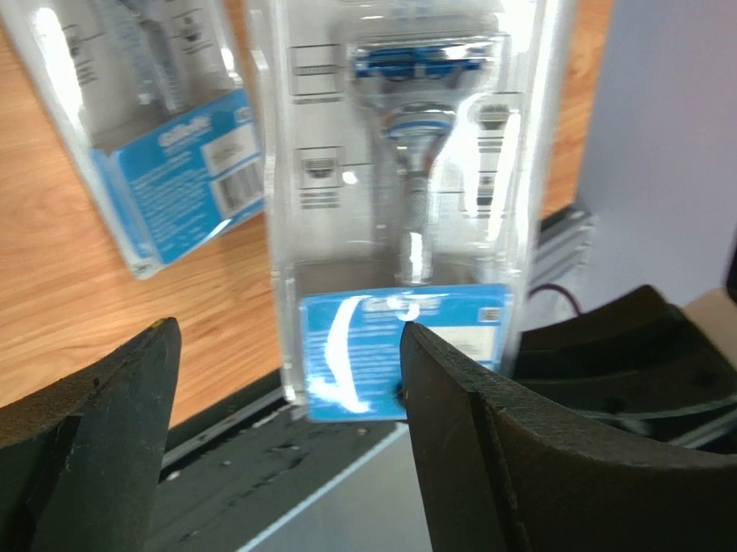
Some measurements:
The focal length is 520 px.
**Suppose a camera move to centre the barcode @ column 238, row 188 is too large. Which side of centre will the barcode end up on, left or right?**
Right.

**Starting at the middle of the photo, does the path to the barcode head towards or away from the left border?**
Towards.

